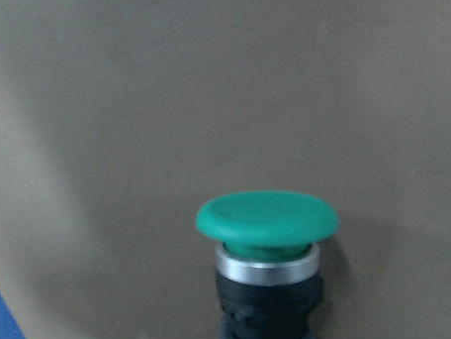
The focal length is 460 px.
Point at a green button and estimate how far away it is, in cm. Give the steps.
Pixel: (264, 226)
Edge pixels: (197, 226), (337, 226)
Span in the image = 337 - 197 = 140 px
Real span ~ 3.9 cm
Distance = focal length * real span / span in the image = 460 * 3.9 / 140 = 12.8 cm
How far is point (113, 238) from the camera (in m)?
0.153
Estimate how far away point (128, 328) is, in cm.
15.9
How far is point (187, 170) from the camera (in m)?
0.151
